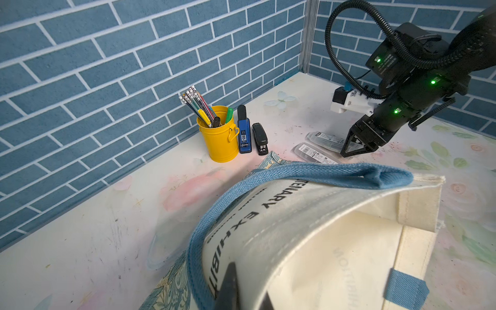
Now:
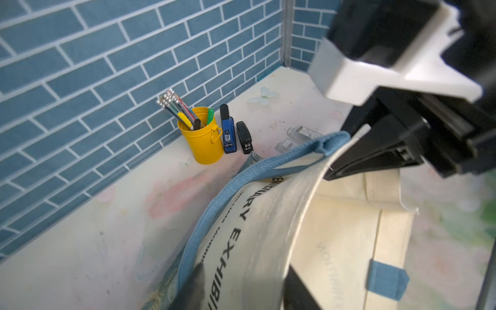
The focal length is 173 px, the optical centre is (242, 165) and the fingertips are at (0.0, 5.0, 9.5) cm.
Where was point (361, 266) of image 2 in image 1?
[380, 274]
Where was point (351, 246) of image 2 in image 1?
[371, 253]
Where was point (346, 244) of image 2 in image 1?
[366, 251]
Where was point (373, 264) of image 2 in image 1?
[393, 273]
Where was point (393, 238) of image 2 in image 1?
[415, 249]
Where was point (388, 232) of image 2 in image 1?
[410, 242]
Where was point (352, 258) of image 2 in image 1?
[371, 266]
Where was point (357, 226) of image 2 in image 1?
[378, 235]
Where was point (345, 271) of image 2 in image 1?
[362, 278]
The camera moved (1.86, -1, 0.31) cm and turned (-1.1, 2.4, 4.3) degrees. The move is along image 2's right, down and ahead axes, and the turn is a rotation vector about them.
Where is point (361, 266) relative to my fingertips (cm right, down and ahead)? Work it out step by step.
Match in image 1: (380, 274)
Lens distortion: small
Corrected for the turn = (380, 274) rotated by (1.1, -2.4, -4.3) degrees = (374, 256)
Disparity in x = 374 − 361 = 13 px
Pixels from centre = 374 − 242 = 132 px
Depth = (focal length × move right − pixels from centre × move ahead) / disparity = (173 × 1.86 − 132 × 0.31) / 13 = (321.78 − 40.92) / 13 = 280.86 / 13 = 21.6 cm
Right of the camera ≈ 14.9 cm
Down from the camera ≈ 11.7 cm
From the fingertips = (right, down, depth) − fingertips = (14.9, 11.7, 21.6) − (0.0, 5.0, 9.5) = (14.9, 6.7, 12.1) cm
Is that point where the fingertips would close? no
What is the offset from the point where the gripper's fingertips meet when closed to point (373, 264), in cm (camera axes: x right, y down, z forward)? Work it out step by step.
Match in image 1: (393, 273)
Lens distortion: small
Corrected for the turn = (393, 273) rotated by (1.1, -2.4, -4.3) degrees = (386, 254)
Disparity in x = 386 − 373 = 13 px
Pixels from centre = 386 − 242 = 144 px
Depth = (focal length × move right − pixels from centre × move ahead) / disparity = (173 × 1.86 − 144 × 0.31) / 13 = (321.78 − 44.64) / 13 = 277.14 / 13 = 21.3 cm
Right of the camera ≈ 16.2 cm
Down from the camera ≈ 11.3 cm
From the fingertips = (right, down, depth) − fingertips = (16.2, 11.3, 21.3) − (0.0, 5.0, 9.5) = (16.2, 6.3, 11.8) cm
Is that point where the fingertips would close? no
